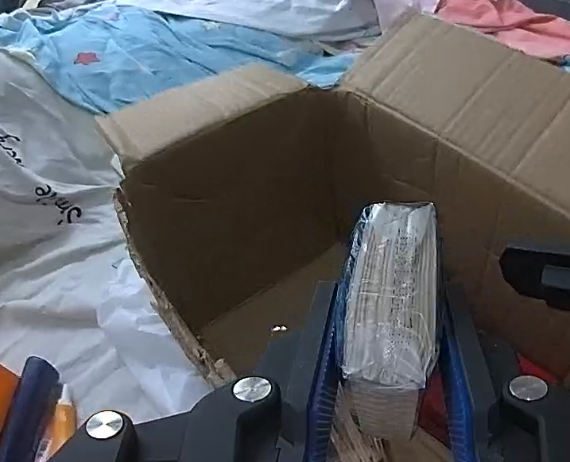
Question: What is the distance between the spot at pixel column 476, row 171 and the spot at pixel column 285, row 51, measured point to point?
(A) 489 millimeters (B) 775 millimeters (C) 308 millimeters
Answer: A

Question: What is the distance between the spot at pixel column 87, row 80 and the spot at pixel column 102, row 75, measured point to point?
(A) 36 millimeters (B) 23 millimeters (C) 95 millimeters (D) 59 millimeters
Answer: B

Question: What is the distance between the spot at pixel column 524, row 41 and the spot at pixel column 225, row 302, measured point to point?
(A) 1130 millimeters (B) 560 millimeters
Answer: B

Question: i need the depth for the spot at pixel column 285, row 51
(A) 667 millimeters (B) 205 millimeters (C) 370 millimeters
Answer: A

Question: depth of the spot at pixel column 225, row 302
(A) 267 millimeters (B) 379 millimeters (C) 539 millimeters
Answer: B

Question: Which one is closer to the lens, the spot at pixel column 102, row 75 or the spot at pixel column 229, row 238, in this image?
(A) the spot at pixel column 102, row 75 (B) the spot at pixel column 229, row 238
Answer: B

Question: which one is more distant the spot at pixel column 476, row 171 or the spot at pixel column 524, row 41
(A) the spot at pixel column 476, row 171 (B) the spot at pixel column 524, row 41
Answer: B

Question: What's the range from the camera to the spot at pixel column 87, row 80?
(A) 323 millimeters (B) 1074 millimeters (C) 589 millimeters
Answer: C

